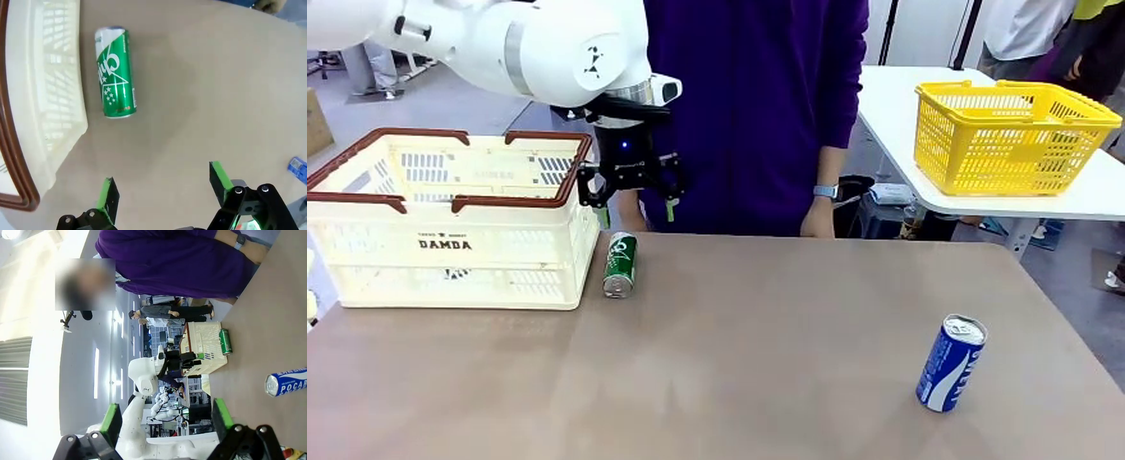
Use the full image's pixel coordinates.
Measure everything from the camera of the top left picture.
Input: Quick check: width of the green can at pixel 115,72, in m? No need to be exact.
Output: Looks like 0.05 m.
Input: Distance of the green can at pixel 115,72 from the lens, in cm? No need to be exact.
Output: It's 23 cm away.
